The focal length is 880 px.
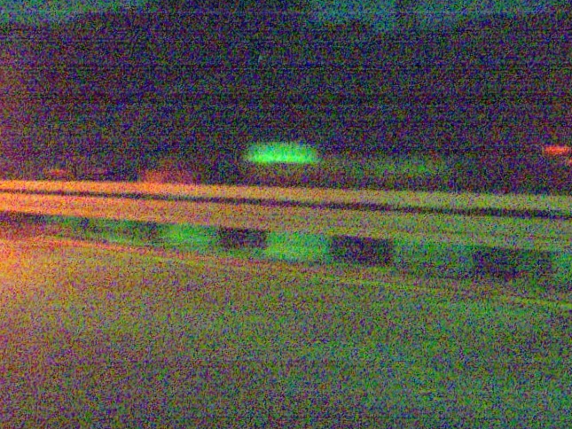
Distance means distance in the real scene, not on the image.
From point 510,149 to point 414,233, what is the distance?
2600 inches

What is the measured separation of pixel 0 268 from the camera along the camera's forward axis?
35.6 ft

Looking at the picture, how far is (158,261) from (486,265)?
4.05 meters

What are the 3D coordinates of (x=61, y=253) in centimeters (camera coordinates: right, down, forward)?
(-304, 50, 1217)

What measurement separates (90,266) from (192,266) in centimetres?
126

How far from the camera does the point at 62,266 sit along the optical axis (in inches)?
427

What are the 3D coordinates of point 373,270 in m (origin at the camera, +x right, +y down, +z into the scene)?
(0.96, 0.59, 9.70)

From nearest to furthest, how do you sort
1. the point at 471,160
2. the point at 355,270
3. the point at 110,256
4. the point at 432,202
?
1. the point at 355,270
2. the point at 432,202
3. the point at 110,256
4. the point at 471,160

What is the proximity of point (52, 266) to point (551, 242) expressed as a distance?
5.84 meters

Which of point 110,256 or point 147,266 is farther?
point 110,256

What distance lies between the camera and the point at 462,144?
77.4 metres

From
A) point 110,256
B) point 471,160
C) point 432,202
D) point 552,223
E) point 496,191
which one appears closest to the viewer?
point 552,223

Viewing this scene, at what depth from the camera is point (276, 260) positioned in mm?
10674

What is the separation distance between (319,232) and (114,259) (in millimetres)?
2835

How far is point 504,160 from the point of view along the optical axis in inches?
2848

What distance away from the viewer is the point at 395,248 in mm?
11489

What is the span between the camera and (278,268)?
1032 centimetres

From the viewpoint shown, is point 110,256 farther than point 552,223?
Yes

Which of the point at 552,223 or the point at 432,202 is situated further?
the point at 432,202

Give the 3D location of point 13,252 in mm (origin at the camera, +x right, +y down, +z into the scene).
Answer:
(-3722, 490, 12280)

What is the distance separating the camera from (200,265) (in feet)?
35.6

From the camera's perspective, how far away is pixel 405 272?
31.1 ft

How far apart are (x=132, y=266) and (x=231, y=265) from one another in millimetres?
1199
